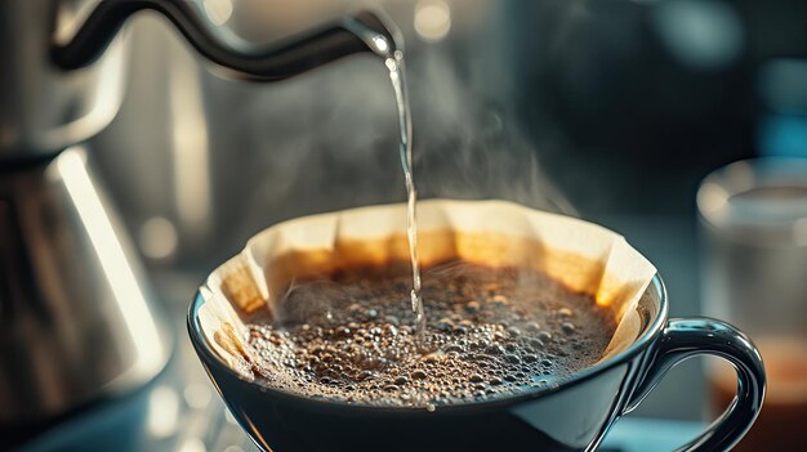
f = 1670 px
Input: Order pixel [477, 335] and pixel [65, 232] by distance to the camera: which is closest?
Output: pixel [477, 335]
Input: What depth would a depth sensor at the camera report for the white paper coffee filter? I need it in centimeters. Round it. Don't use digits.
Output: forty-two centimetres
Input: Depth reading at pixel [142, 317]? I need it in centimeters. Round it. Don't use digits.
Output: fifty centimetres
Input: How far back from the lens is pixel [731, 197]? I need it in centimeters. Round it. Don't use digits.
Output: sixty-two centimetres
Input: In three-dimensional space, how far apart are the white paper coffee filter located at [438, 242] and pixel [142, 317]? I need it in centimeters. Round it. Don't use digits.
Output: twelve centimetres
